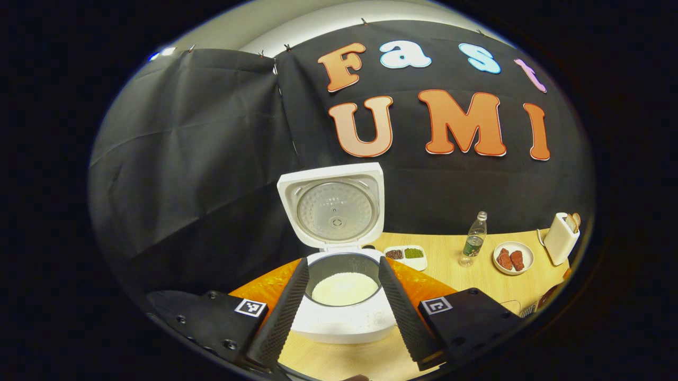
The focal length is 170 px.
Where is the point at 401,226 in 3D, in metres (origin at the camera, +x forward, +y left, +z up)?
(0.771, -0.298, -0.186)

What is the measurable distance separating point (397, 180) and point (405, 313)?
69.1 centimetres

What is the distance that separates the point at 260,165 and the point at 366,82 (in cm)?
67.5

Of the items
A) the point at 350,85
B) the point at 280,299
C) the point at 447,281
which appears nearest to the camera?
the point at 280,299

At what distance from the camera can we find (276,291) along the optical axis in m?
0.086

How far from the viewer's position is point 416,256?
531 mm

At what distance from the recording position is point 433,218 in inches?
26.13

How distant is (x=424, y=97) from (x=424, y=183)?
0.407 meters

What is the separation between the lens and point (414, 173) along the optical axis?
65.4 centimetres

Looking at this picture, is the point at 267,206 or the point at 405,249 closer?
the point at 405,249

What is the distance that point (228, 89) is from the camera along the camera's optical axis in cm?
56.1

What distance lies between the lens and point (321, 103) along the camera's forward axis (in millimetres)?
787

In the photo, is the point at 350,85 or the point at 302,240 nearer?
the point at 302,240

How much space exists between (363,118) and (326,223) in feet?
1.844

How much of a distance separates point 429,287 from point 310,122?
0.977m

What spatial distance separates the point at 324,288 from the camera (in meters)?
0.405

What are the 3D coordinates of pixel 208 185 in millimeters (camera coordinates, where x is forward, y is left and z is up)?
(519, 517, 34)

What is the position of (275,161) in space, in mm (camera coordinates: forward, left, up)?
(843, 346, 194)

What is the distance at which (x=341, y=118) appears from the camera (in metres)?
0.758

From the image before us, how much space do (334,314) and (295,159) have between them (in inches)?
36.31

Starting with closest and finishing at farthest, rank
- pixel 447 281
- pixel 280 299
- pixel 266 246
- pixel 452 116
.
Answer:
pixel 280 299 → pixel 447 281 → pixel 452 116 → pixel 266 246

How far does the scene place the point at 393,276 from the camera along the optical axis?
0.106m

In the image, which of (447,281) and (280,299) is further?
(447,281)
